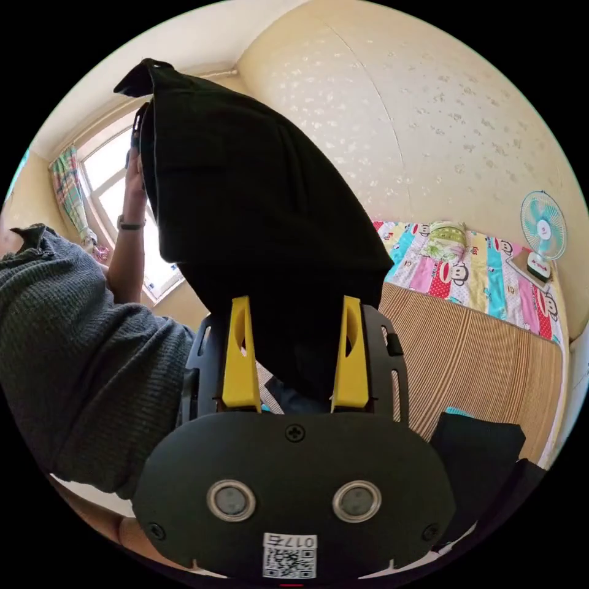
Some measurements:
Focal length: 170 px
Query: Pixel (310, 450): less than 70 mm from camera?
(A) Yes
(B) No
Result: A
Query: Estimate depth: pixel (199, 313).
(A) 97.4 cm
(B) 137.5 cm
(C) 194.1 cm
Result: C
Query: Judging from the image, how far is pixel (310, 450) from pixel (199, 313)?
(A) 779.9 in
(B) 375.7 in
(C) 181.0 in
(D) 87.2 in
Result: D
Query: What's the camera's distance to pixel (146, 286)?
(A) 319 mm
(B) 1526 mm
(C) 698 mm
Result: B
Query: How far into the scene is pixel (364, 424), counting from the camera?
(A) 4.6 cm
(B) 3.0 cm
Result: A
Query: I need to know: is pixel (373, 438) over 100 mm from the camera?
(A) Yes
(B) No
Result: B
